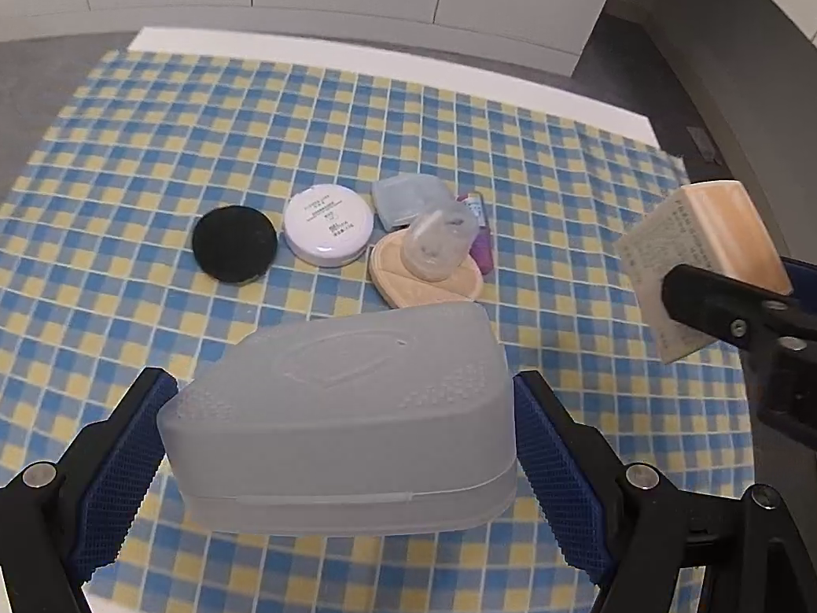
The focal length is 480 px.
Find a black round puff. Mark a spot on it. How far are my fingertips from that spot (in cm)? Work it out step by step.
Where the fingertips would meet: pixel (336, 374), depth ~ 13.1 cm
Black round puff: pixel (235, 246), depth ~ 29.2 cm
Ahead = object depth - fingertip depth = 29.2 - 13.1 = 16.1 cm
Right of the fingertips ~ -6.3 cm
Down from the fingertips ~ -3.6 cm
Total distance = sqrt(ahead**2 + right**2 + down**2) = sqrt(16.1**2 + (-6.3)**2 + (-3.6)**2) = 17.7 cm
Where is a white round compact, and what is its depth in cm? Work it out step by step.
Location: (327, 220)
Opposite edges: (282, 225), (373, 225)
Span in the image = 373 - 282 = 91 px
Real span ~ 5.7 cm
Distance = focal length * real span / span in the image = 480 * 5.7 / 91 = 30.1 cm
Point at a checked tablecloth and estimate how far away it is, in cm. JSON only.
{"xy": [152, 220], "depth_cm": 30.8}
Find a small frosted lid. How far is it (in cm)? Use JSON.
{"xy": [404, 201], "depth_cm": 31.5}
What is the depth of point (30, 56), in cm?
110.6
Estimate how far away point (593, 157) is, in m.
0.384
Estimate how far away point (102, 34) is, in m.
1.165
